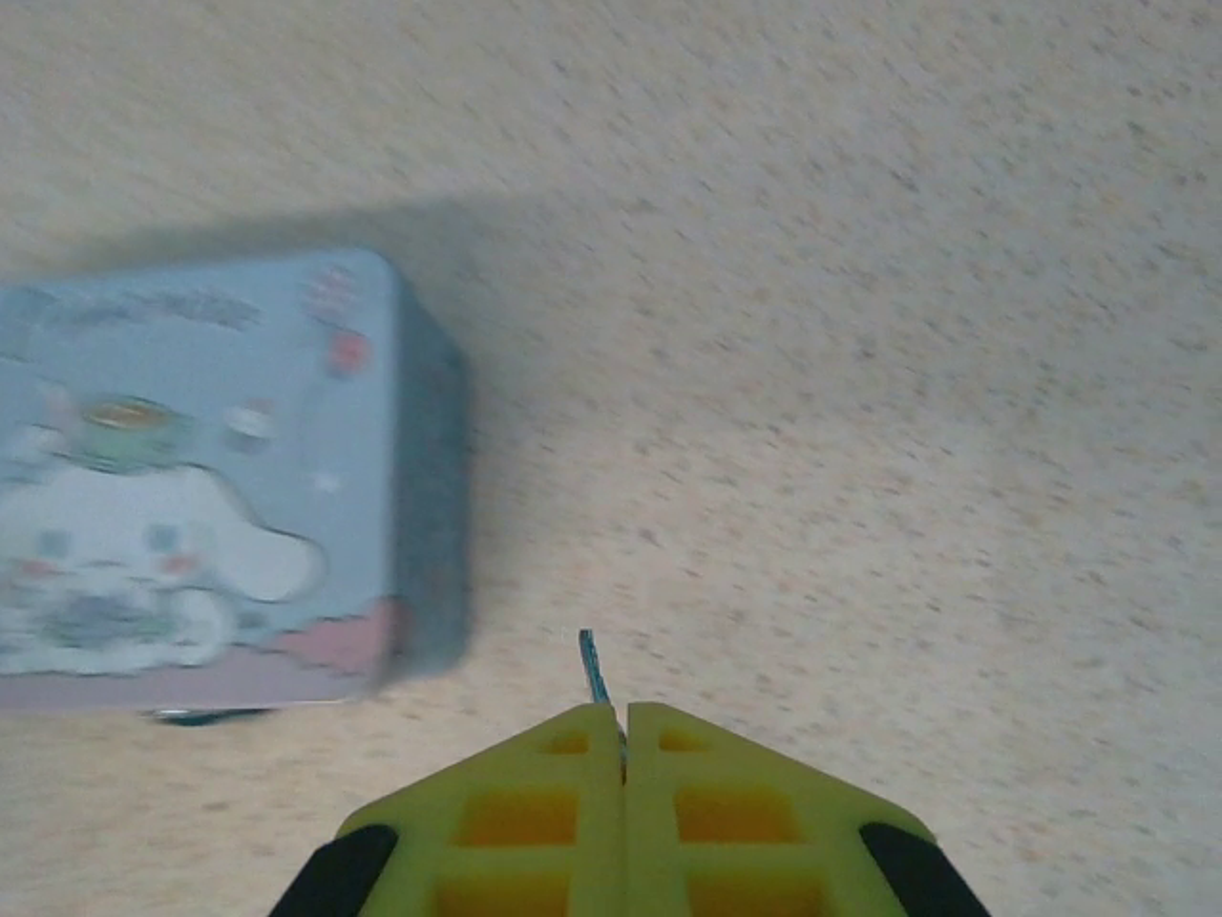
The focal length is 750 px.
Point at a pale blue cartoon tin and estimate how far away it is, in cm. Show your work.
Pixel: (235, 438)
Edge pixels: (233, 262), (233, 707)
Span in the image = 707 - 262 = 445 px
True span ~ 12.7 cm
Depth = focal length * true span / span in the image = 750 * 12.7 / 445 = 21.4 cm
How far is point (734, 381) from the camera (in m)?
0.273
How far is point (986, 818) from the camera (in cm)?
23.4
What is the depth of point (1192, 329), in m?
0.257
